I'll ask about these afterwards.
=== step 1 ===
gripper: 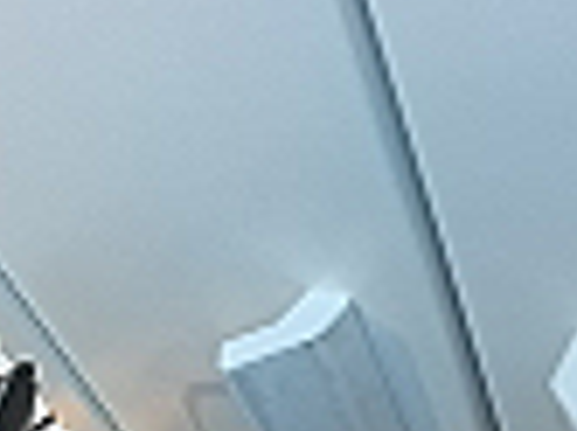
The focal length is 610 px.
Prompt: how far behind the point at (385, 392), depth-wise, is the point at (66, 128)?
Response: ~0.048 m

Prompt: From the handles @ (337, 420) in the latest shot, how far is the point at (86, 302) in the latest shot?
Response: ~0.161 m

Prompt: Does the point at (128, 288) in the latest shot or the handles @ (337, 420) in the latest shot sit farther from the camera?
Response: the point at (128, 288) in the latest shot

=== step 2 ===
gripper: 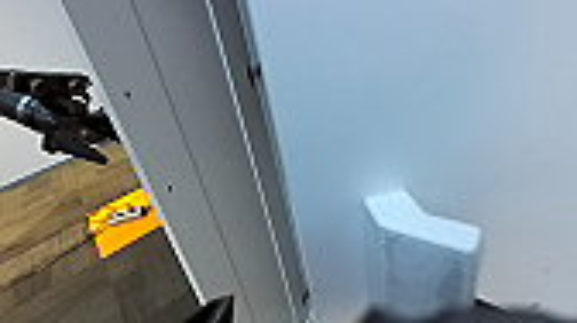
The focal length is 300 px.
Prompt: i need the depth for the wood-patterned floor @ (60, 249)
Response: ~1.932 m

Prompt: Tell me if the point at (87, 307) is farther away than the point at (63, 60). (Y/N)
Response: N

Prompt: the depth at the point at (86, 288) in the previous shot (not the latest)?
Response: ~0.271 m

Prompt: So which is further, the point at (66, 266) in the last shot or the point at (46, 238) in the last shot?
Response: the point at (46, 238) in the last shot

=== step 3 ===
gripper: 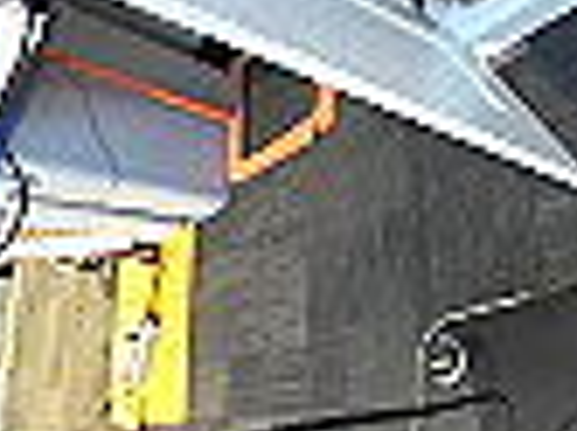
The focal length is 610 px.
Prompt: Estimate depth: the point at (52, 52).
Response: ~1.613 m

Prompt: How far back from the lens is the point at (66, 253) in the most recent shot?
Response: ~2.169 m

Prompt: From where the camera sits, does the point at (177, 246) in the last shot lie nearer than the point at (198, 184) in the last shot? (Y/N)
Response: N

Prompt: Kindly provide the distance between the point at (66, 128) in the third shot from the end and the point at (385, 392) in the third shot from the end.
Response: ~0.130 m

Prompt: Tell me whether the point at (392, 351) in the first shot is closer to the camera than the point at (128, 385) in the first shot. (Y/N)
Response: Y

